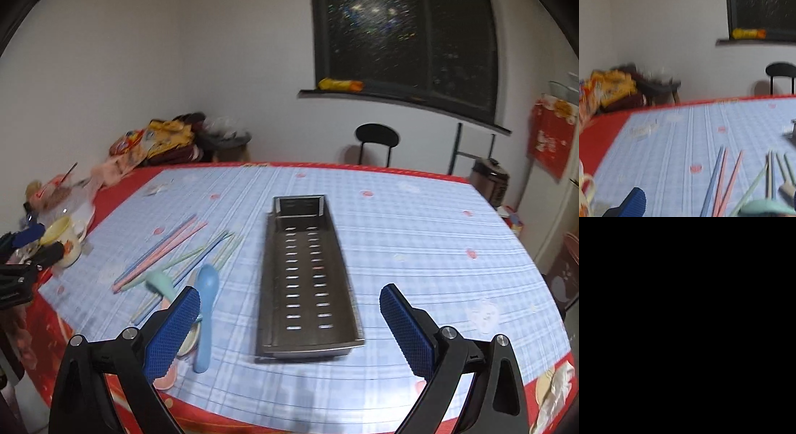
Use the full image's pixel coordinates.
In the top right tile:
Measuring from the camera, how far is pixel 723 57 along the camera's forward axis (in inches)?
51.55

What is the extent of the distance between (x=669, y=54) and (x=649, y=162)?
1.058m

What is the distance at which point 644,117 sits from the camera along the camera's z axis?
2.059 feet

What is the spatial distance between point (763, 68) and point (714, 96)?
0.442 m

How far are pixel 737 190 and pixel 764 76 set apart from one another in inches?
48.88

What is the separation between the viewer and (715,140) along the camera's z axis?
43.4 cm

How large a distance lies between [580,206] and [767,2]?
162.1 cm

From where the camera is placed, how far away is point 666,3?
1.181m

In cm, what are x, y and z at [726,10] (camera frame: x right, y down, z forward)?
(24.6, -71.8, 118.5)

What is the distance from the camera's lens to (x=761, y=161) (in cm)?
33.8

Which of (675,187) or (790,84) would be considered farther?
(790,84)

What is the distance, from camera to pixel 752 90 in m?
1.390

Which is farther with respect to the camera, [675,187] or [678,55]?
[678,55]

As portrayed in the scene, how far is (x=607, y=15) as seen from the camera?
3.701 ft

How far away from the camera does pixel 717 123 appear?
0.510m

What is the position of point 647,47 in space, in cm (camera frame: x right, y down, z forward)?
(-30.6, -45.0, 129.5)

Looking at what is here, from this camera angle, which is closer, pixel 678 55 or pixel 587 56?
pixel 587 56
